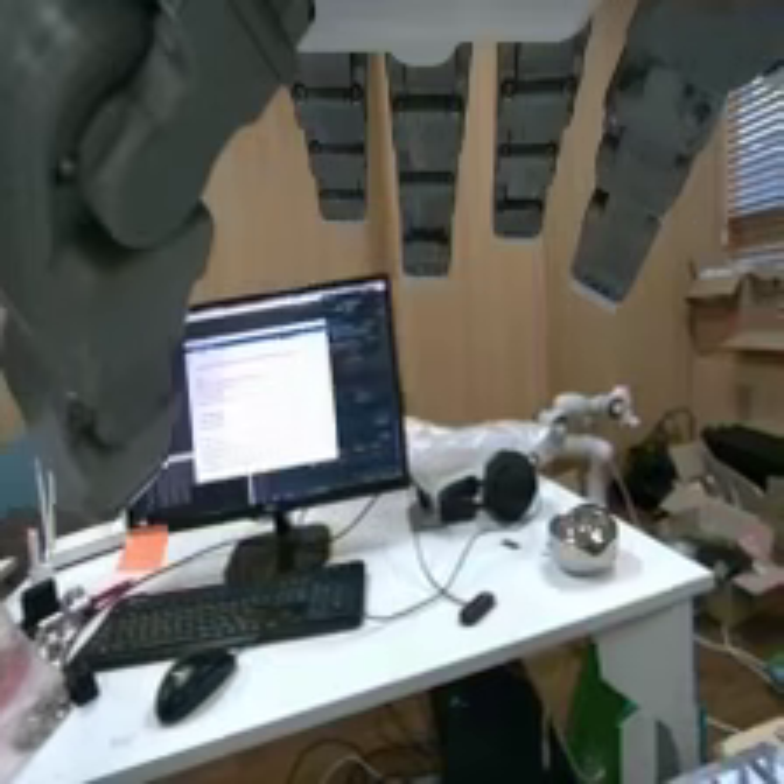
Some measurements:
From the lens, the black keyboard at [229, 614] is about 77.0 cm away.
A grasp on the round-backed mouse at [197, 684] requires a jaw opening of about 6.0 cm.
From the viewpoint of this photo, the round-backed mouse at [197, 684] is 61.6 cm away.
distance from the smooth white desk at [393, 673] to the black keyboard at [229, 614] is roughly 30.5 cm
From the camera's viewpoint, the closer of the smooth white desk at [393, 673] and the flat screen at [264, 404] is the smooth white desk.
